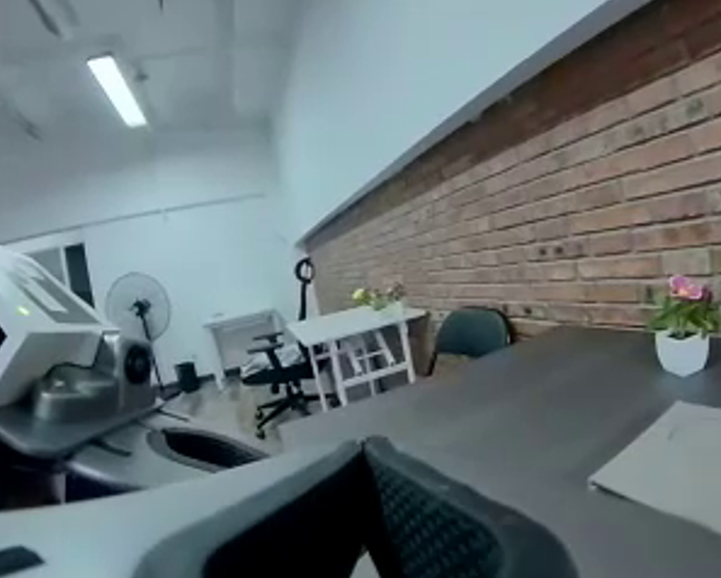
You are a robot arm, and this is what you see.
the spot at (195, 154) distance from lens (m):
3.86
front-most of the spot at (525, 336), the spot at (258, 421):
spot at (525, 336)
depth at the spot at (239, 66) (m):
2.94
